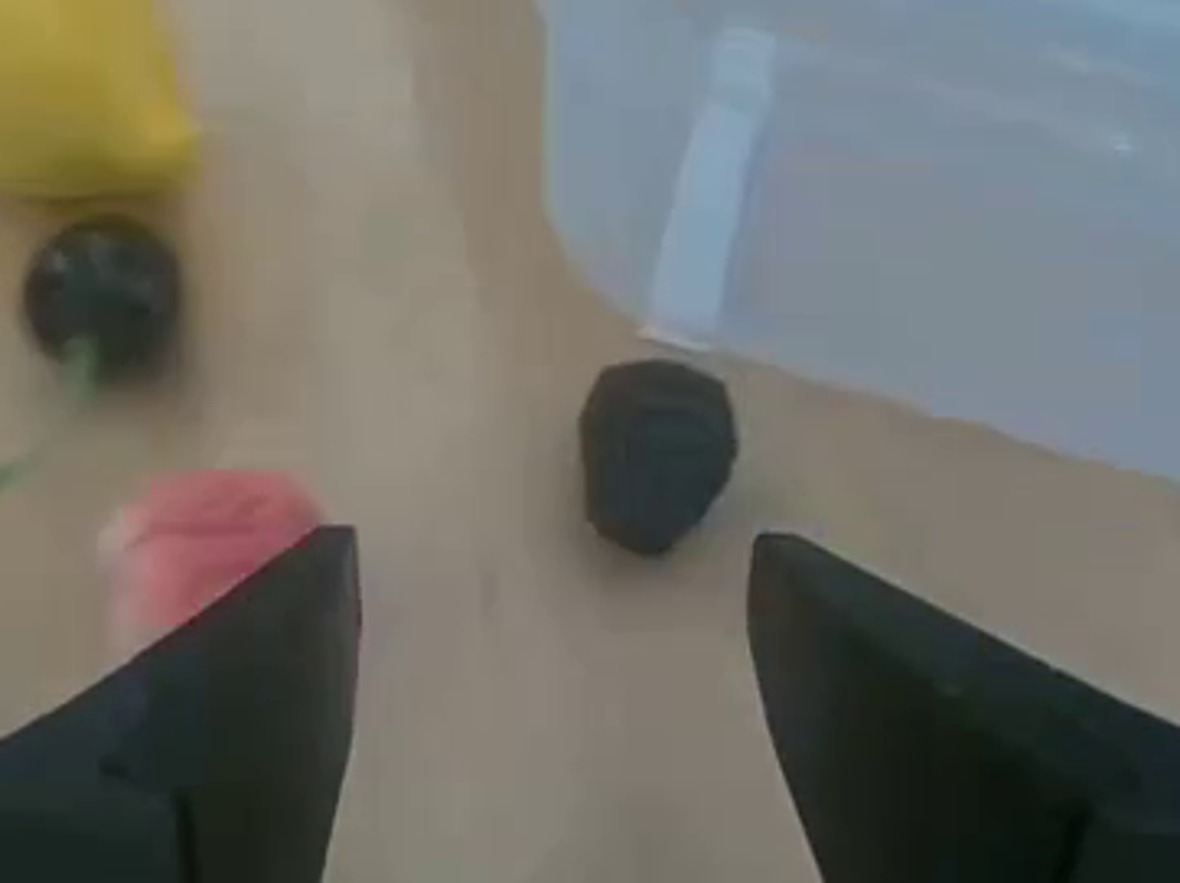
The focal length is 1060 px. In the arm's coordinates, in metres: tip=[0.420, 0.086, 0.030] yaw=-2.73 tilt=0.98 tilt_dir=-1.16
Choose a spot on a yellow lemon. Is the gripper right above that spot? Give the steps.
Yellow lemon: at (30, 50)
Going straight down, the gripper lands at: (547, 726)
Error right in the image: about -0.073 m
Error up in the image: about 0.084 m
Image right, in the arm's axes = (cos(yaw), sin(yaw)) = (cos(-2.73), sin(-2.73)) = (-0.916, -0.400)
Image up, in the arm's axes = (-sin(yaw), cos(yaw)) = (0.400, -0.916)
Move = error right * image right + error up * image up = -0.073 * (-0.916, -0.400) + 0.084 * (0.400, -0.916) = (0.100, -0.048) m
Target = tip + move = (0.420, 0.086) + (0.100, -0.048) = (0.520, 0.038) m
Distance to move = sqrt(0.100^2 + (-0.048)^2) = 0.111 m
Lined up (within 0.02 m)? 0.111 >= 0.02, so no
